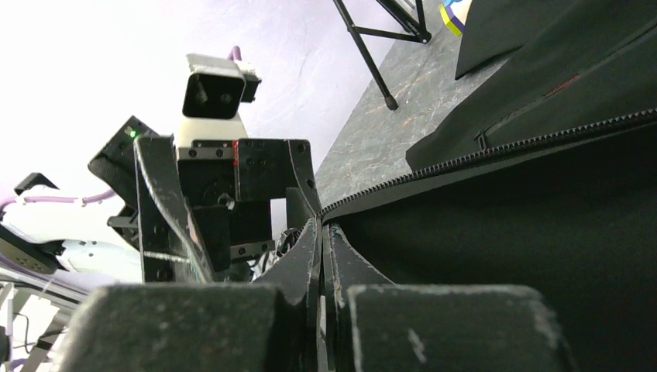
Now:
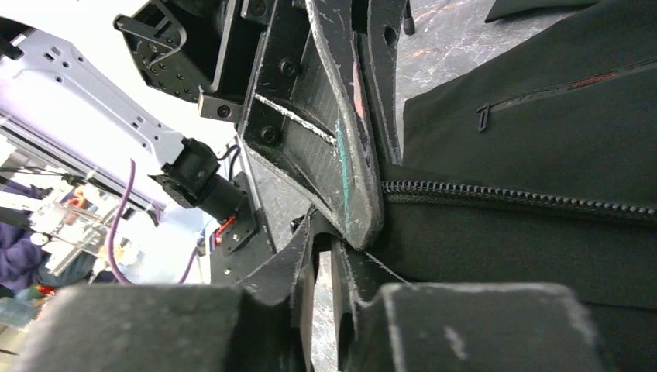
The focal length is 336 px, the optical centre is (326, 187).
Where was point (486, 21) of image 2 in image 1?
[456, 78]
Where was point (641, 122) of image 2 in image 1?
[621, 102]
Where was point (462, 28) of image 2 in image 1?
[438, 90]
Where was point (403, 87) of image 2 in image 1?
[401, 149]
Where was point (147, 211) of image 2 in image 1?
hidden
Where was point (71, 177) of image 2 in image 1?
hidden
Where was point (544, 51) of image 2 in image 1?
[511, 79]
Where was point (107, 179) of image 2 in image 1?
hidden
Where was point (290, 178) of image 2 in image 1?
moved
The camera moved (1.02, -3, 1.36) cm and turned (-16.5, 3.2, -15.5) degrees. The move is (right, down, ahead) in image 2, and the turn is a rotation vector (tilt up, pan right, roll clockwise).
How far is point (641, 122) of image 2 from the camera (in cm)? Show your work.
Match in image 1: (621, 102)
Lens distortion: small
Corrected for the turn = (621, 102) rotated by (16.5, -3.2, 15.5) degrees = (637, 84)
Shift in y = 84 - 122 = -38 px
Pixels from centre = 84 - 187 = -103 px
Depth = (focal length * move down - pixels from centre * move ahead) / shift = (336 * (-3) - (-103) * 1.36) / (-38) = (-1008 - (-140.08)) / (-38) = -867.92 / (-38) = 22.8 cm
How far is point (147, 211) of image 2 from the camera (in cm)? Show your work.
Match in image 1: hidden, so can't triangulate
Depth ≈ 86.9 cm
